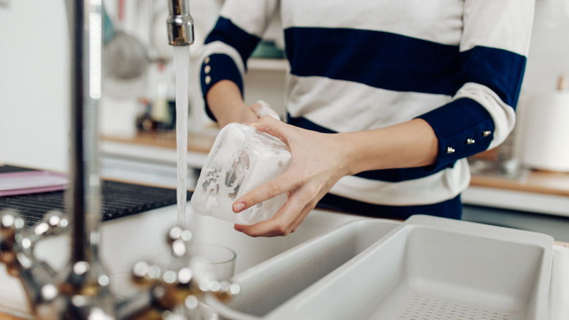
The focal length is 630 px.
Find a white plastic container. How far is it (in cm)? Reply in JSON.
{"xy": [240, 174], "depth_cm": 67.2}
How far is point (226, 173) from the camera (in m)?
0.679
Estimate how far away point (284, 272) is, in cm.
61.3
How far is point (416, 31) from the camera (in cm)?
95.3
